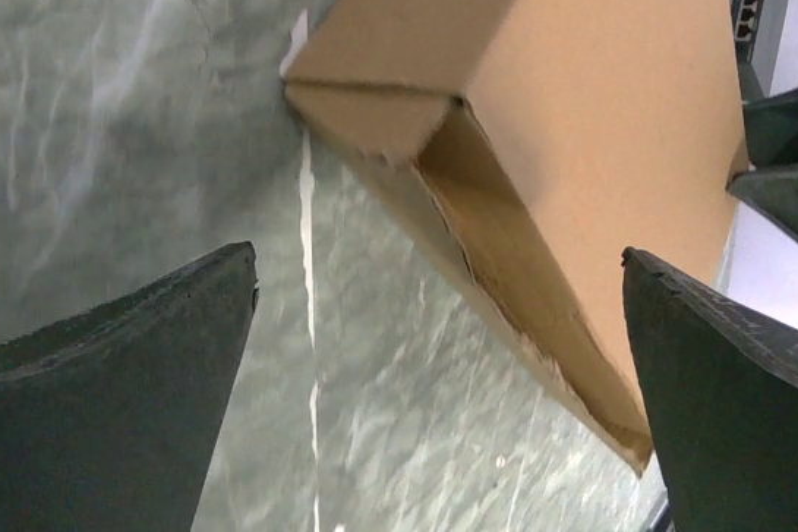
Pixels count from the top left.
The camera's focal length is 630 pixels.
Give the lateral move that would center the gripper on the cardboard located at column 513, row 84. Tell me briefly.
1.8 cm right, roughly.
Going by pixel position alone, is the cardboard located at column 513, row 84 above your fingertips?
Yes.
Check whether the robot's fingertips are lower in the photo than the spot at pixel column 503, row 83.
Yes.
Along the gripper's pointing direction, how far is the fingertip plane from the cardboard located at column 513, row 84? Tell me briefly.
3.4 cm.
